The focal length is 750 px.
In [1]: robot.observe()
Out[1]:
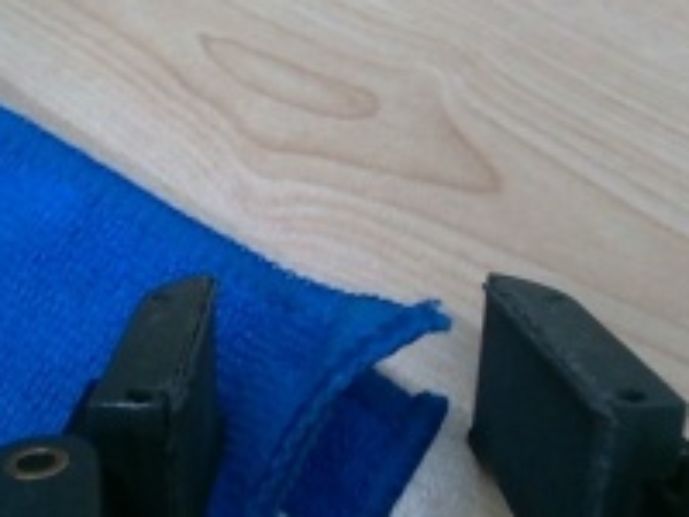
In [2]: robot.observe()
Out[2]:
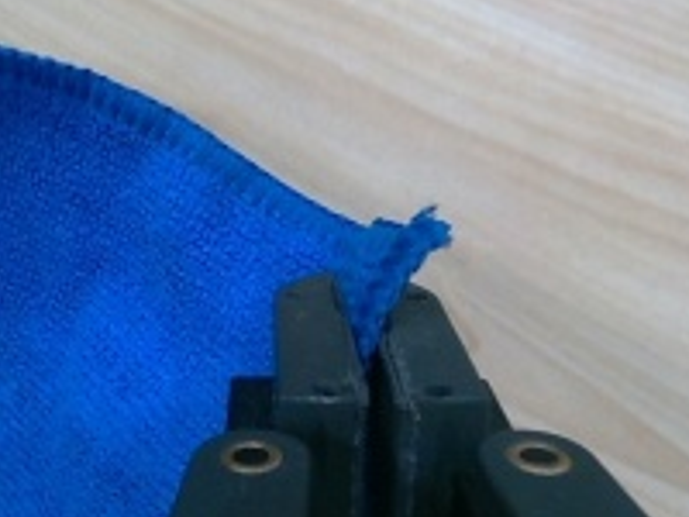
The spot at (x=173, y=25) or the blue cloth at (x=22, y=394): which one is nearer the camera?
blue cloth at (x=22, y=394)
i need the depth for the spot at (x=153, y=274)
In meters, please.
0.11
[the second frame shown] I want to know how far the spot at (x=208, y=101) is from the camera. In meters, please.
0.25
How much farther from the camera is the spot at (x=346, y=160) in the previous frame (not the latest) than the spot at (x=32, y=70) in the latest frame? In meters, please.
0.02
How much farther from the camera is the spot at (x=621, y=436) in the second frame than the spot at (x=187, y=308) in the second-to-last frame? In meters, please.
0.10
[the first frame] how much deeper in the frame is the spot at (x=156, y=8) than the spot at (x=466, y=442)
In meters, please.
0.04
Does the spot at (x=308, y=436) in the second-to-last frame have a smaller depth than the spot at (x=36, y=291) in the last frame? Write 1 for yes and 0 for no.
1
